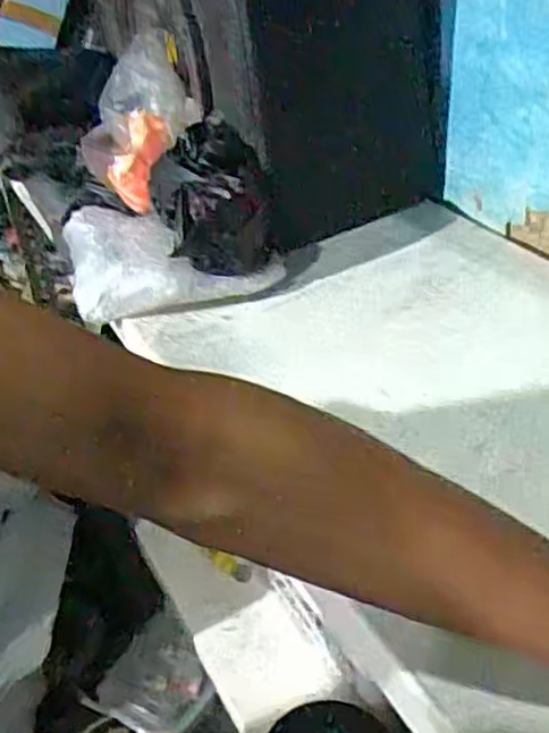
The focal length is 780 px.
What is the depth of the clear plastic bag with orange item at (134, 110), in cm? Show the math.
Edges: (174, 39), (96, 180)
Real size: about 18.0 cm
Size in the image = sqrt((174 - 96)^2 + (180 - 39)^2) = 161 px
Depth = focal length * real size / size in the image = 780 * 18.0 / 161 = 87.2 cm
